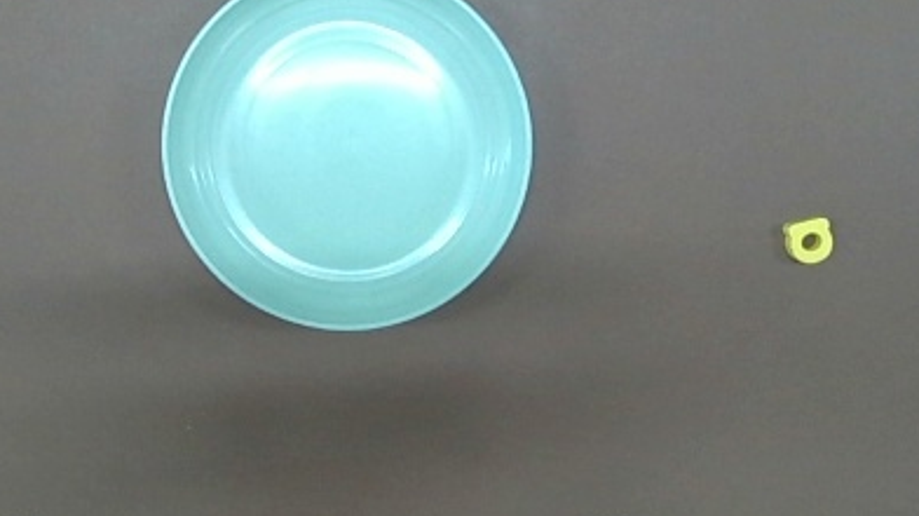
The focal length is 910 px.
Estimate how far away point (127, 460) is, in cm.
52.2
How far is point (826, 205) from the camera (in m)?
0.519
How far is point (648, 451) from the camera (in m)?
0.528
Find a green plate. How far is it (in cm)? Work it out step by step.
Position in the image: (350, 153)
Edge pixels: (216, 15), (477, 275)
Size in the image = √((477 - 216)² + (275 - 15)²) = 368 px
Physical size ≈ 19.8 cm
Distance = focal length × physical size / size in the image = 910 × 19.8 / 368 = 49.0 cm
